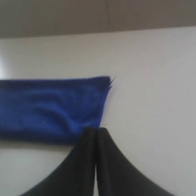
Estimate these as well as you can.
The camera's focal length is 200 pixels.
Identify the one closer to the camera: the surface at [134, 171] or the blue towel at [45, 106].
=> Going with the surface at [134, 171].
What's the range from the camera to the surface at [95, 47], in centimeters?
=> Looks like 63.0 cm.
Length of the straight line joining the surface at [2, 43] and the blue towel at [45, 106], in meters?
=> 0.548 m or so.
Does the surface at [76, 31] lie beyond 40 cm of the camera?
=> yes
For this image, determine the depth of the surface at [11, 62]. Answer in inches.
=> 25.4 in or so.
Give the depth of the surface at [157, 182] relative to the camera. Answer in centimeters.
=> The depth is 27.2 cm.
